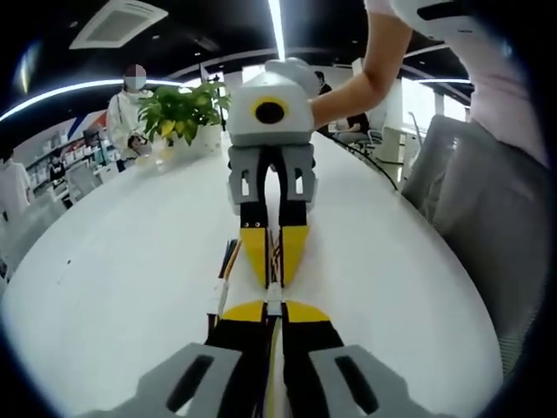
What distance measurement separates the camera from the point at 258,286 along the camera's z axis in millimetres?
149

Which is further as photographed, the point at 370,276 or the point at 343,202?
the point at 343,202

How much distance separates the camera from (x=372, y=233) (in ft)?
0.64

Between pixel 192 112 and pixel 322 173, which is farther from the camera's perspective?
pixel 192 112

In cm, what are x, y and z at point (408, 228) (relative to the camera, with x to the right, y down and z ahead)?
(17.1, 1.6, 19.4)

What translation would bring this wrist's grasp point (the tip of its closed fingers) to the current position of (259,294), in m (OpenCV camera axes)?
(-0.012, 0.014, 0.017)

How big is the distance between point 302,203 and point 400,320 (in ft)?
0.43

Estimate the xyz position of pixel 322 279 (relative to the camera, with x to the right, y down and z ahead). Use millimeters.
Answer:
(39, 55, 149)

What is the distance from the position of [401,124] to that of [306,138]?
5.25 m

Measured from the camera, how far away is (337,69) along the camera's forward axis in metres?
3.78

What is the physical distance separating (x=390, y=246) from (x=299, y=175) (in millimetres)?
126

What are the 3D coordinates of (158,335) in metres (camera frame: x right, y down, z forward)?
(-0.095, 0.096, 0.100)

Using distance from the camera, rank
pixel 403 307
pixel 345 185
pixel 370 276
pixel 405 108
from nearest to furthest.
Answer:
pixel 403 307 < pixel 370 276 < pixel 345 185 < pixel 405 108

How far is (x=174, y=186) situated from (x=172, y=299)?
0.33 meters

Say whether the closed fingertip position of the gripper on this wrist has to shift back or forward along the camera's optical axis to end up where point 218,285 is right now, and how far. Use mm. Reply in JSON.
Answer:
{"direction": "forward", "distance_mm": 23}

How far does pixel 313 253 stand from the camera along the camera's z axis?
178 mm

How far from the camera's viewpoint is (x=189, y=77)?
387.2 cm

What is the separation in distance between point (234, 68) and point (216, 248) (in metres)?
5.84

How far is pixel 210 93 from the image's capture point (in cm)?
49.6

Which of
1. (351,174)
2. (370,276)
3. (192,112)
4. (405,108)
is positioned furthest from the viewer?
(405,108)

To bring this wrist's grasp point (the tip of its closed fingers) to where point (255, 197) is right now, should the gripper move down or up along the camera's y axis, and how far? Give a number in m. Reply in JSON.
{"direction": "up", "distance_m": 0.066}

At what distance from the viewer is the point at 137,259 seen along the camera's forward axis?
176 mm

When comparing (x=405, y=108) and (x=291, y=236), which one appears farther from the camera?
(x=405, y=108)

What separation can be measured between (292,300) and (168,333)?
106 mm

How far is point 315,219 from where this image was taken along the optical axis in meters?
0.23

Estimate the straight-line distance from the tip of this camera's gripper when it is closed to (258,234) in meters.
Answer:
0.04

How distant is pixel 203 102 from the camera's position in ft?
1.64
